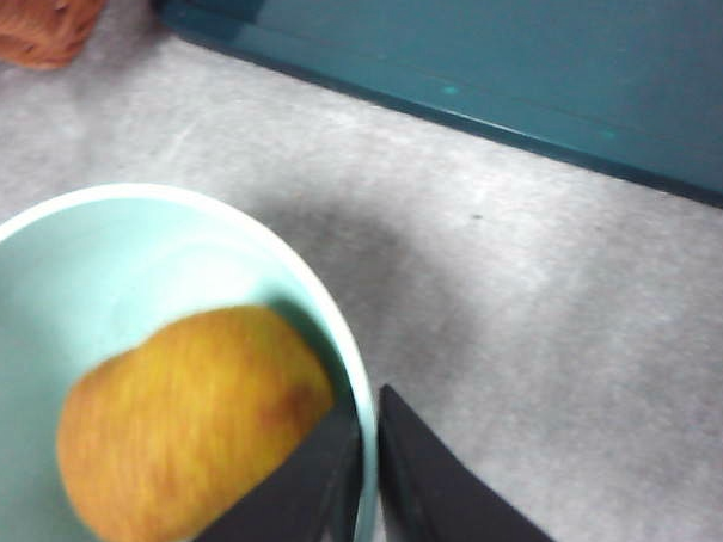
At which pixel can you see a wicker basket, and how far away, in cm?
[35,20], 18.9 cm

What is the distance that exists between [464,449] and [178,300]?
9.0 cm

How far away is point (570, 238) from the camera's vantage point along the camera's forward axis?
0.157 meters

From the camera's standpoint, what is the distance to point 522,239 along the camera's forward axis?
0.160 meters

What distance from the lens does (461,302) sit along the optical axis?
161 mm

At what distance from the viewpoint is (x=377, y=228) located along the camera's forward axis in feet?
0.565

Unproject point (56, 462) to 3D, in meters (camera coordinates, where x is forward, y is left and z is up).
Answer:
(0.143, 0.080, -0.051)

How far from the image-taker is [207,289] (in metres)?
0.148

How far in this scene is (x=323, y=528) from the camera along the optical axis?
7.4 centimetres

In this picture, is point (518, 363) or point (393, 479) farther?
point (518, 363)

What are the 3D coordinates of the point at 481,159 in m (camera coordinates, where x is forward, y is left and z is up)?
(0.168, -0.037, 0.035)

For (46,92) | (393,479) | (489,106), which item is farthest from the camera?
(46,92)

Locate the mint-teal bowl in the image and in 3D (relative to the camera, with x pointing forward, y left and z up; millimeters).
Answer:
(47, 290), at (139, 80, -5)

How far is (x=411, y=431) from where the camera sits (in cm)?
9.7

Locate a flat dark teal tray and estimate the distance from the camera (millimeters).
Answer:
(514, 49), 170 millimeters

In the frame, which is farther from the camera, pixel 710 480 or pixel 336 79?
pixel 336 79

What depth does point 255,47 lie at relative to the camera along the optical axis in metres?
0.193

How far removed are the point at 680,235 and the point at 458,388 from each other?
2.96 inches

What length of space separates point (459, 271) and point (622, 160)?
2.16 inches

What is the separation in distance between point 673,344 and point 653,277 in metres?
0.019

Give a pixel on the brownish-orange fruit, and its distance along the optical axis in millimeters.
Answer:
(190,426), 112 millimeters
